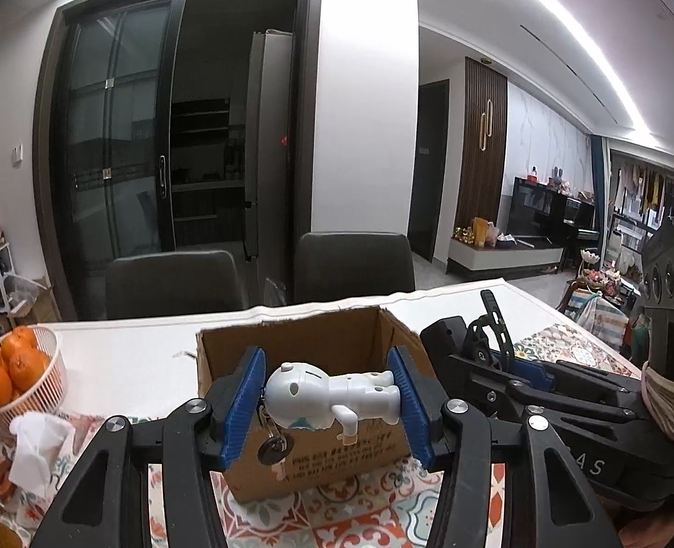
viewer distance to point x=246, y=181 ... 150.0 centimeters
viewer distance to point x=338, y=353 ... 37.7 centimeters
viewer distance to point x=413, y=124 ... 142.1 centimeters
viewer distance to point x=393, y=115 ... 136.5 centimeters
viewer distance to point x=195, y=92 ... 249.6 centimeters
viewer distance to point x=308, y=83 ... 116.3 centimeters
